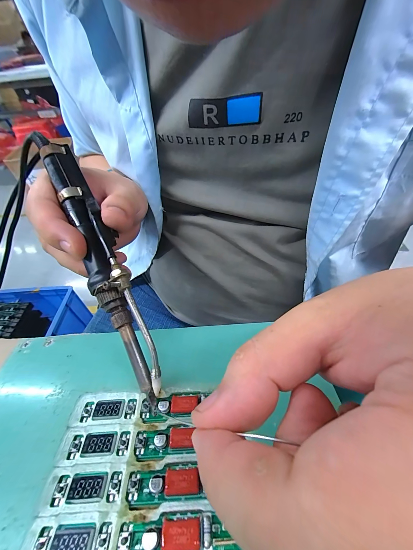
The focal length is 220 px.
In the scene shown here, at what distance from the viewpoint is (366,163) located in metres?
0.14

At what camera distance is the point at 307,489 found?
0.04 m

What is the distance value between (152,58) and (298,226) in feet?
0.58

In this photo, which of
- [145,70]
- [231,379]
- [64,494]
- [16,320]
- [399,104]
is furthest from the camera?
[16,320]

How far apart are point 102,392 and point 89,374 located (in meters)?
0.02

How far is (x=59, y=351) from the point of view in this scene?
0.531ft

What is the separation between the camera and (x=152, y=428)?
12.2cm

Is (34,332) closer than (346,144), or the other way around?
(346,144)

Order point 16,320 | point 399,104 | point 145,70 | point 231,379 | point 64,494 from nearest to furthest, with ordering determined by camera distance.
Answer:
point 231,379
point 64,494
point 399,104
point 145,70
point 16,320

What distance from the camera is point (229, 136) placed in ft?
0.57

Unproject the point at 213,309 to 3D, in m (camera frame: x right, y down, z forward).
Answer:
(0.009, 0.045, 0.285)

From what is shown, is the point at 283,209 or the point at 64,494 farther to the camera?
the point at 283,209

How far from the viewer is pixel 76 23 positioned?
17.8 centimetres

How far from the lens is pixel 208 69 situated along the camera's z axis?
14.8 centimetres

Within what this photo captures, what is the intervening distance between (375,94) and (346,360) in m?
0.15

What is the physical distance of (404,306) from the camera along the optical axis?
0.199 ft

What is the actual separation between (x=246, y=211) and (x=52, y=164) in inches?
6.40

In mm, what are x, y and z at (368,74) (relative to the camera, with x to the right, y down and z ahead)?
(88, -109, 120)

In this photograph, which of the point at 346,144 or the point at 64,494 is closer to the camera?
the point at 64,494

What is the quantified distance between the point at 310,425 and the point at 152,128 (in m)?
0.23

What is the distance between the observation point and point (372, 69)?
0.391 feet

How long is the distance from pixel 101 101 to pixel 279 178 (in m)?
0.18

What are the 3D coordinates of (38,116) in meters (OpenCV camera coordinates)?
(-1.539, -1.461, 2.023)
